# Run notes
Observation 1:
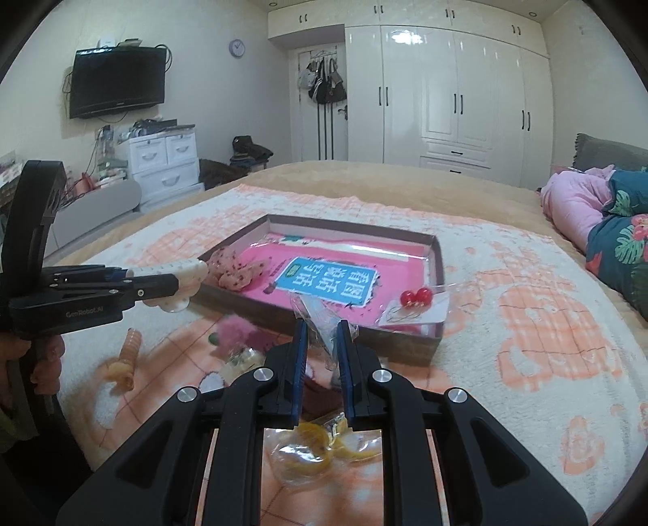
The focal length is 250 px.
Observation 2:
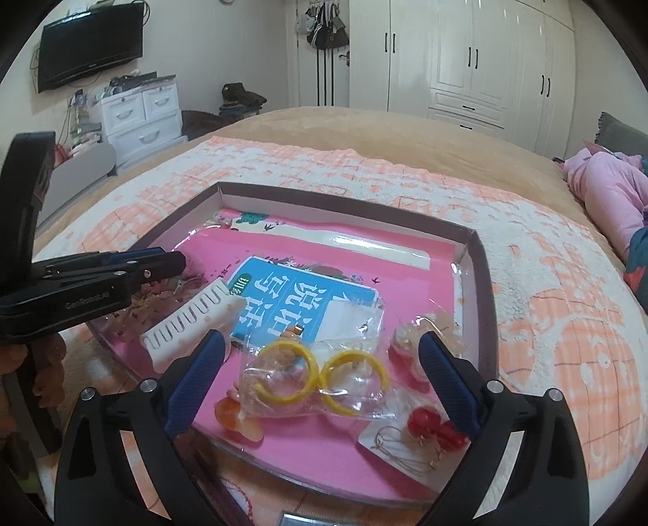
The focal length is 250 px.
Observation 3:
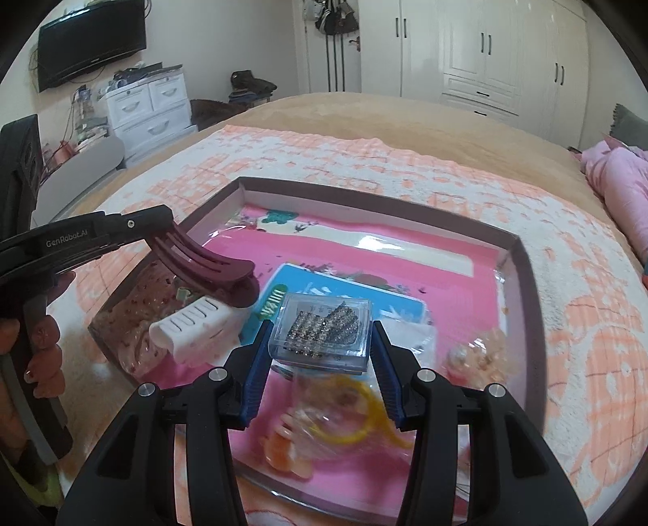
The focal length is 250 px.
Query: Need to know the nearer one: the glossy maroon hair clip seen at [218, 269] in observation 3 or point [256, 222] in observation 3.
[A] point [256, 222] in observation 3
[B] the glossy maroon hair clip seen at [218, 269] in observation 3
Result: B
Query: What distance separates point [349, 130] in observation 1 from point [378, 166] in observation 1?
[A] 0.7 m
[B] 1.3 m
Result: B
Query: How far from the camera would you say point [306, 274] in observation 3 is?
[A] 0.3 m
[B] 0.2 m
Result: B
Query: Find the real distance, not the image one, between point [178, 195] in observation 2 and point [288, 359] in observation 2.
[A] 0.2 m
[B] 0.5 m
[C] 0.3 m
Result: C
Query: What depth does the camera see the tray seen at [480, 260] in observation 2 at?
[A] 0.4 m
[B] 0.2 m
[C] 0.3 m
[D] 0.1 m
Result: B
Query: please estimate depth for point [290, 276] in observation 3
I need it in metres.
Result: 0.2 m
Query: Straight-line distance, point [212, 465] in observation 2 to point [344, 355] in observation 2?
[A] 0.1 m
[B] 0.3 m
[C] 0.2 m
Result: A
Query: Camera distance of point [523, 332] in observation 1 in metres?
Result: 0.2 m
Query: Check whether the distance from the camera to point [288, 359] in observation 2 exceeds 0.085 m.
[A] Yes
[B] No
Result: A
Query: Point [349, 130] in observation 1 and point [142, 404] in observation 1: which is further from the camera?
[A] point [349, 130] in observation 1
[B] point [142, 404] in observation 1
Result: A
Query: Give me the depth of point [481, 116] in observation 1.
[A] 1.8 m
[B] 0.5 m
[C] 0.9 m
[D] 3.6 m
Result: A
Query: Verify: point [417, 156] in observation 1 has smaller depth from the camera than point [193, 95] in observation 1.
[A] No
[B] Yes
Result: A
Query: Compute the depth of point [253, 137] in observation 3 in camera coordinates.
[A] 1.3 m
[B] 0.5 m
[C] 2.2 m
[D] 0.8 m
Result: B
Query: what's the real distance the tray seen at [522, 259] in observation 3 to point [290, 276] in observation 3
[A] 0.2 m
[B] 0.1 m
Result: A
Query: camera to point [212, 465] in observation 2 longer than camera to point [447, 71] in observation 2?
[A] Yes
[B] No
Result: B
